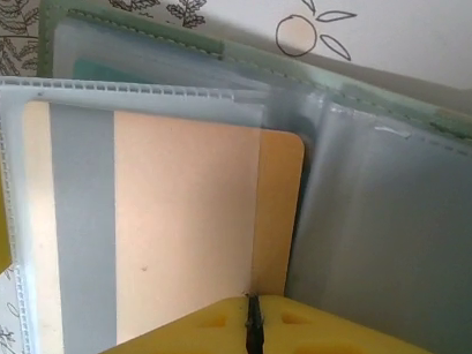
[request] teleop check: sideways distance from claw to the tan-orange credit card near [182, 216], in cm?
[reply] left 1.5 cm
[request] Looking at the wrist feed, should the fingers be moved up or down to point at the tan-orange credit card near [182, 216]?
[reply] up
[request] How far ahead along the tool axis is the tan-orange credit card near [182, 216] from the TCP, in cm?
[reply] 0.9 cm
